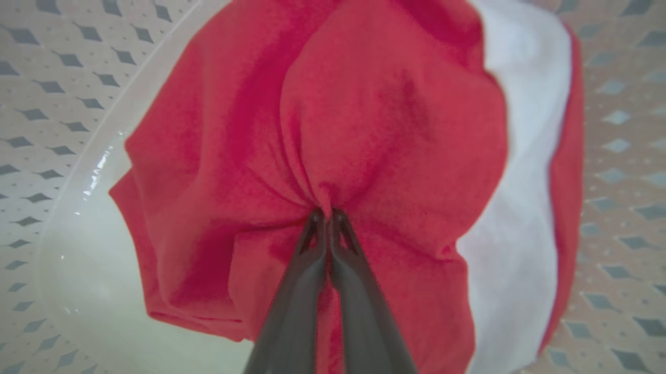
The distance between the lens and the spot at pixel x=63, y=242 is 15.5 centimeters.
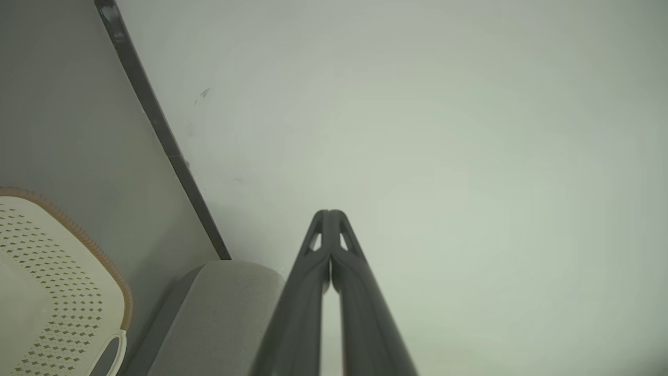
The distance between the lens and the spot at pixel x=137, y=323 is 63.5 centimeters.
